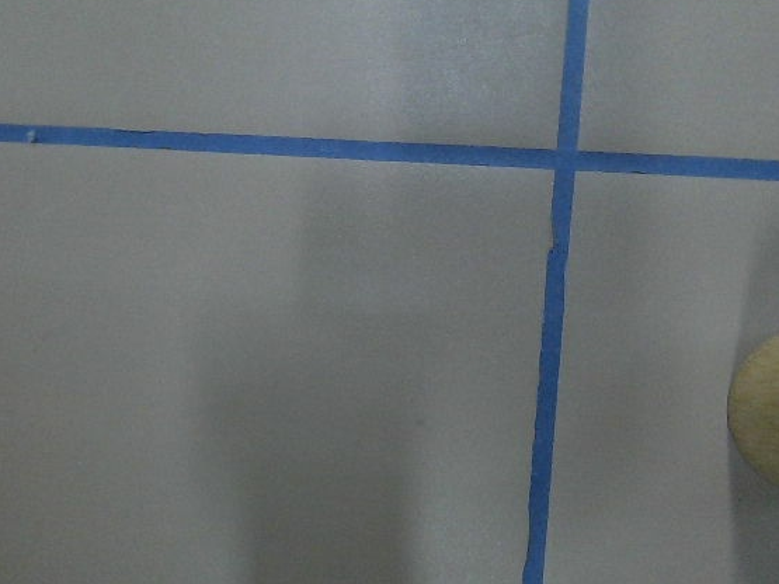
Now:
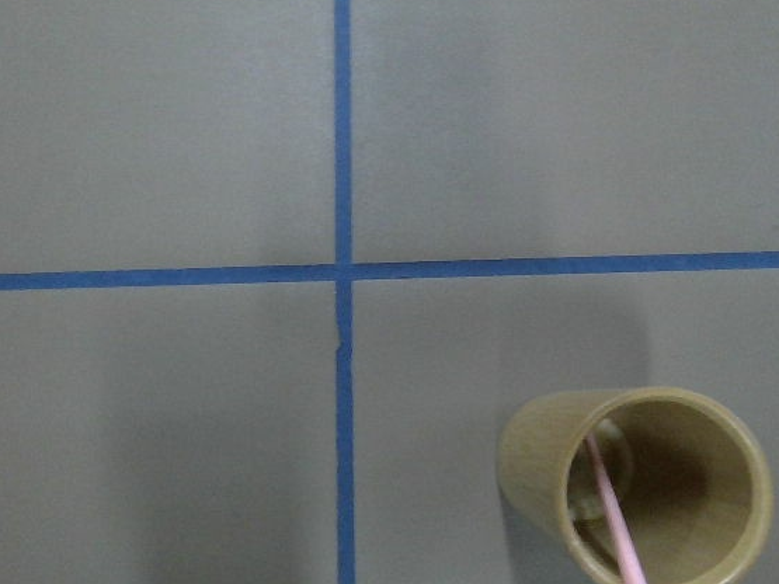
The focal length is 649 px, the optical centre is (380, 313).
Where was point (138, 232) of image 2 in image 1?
[331, 97]
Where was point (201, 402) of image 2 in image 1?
[389, 296]
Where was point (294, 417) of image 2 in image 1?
[493, 323]
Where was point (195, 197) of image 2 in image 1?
[399, 60]
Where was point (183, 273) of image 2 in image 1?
[378, 147]
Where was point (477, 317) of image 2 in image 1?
[724, 227]
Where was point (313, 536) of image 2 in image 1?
[504, 459]
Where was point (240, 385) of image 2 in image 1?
[435, 281]
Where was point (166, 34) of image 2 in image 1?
out of view
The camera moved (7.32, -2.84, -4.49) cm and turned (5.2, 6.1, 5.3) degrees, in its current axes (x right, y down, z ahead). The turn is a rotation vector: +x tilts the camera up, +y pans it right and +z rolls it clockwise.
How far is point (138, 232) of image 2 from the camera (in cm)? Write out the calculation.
Match in image 1: (331, 97)
Lens distortion: small
Without the rotation = (331, 97) rotated by (-5.2, -6.1, -5.3) degrees = (246, 166)
Parallax in x = 246 − 138 = 108 px
Pixels from centre = 246 − 380 = -134 px
Depth = (focal length × move right − pixels from centre × move ahead) / parallax = (649 × 7.32 − (-134) × (-4.49)) / 108 = (4750.68 − 601.66) / 108 = 4149.02 / 108 = 38.4 cm
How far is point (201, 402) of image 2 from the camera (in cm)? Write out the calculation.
Match in image 1: (389, 296)
Lens distortion: small
Without the rotation = (389, 296) rotated by (-5.2, -6.1, -5.3) degrees = (321, 357)
Parallax in x = 321 − 201 = 120 px
Pixels from centre = 321 − 380 = -59 px
Depth = (focal length × move right − pixels from centre × move ahead) / parallax = (649 × 7.32 − (-59) × (-4.49)) / 120 = (4750.68 − 264.91) / 120 = 4485.77 / 120 = 37.4 cm
